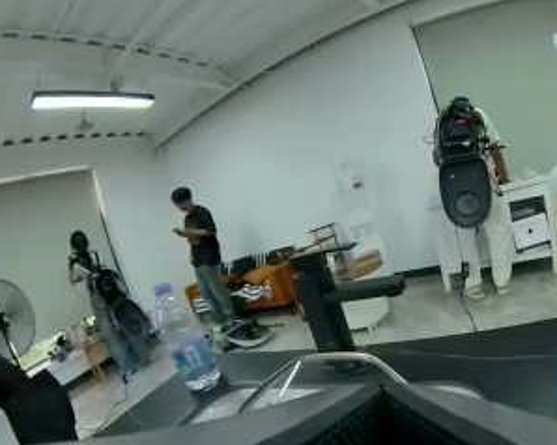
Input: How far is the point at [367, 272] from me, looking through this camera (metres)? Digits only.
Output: 2.03
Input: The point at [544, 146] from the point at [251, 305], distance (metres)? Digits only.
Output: 3.34
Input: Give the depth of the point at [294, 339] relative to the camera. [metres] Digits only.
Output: 2.28
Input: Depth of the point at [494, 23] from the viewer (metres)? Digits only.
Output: 1.80
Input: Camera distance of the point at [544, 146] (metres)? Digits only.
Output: 1.71
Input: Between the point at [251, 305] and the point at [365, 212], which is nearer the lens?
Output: point at [365, 212]
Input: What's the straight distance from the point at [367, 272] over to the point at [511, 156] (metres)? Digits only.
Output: 1.71
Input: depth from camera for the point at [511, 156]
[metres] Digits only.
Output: 1.91
